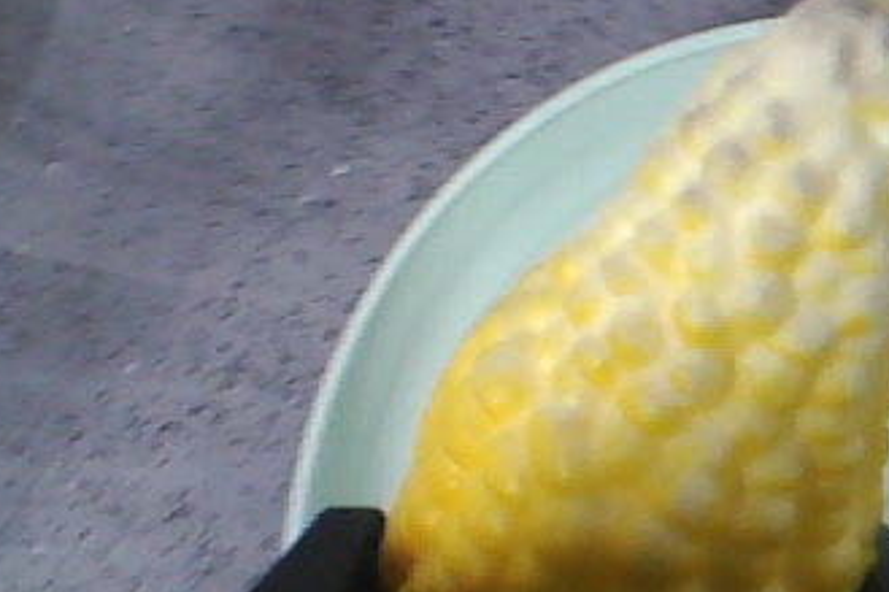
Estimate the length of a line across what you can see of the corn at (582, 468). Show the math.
Physical size ≈ 3.6 cm
Edge pixels: (416, 443), (881, 513)
Apparent size = √((881 - 416)² + (513 - 443)²) = 470 px
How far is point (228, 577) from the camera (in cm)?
29.6
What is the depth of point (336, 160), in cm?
30.6
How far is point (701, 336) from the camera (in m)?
0.090
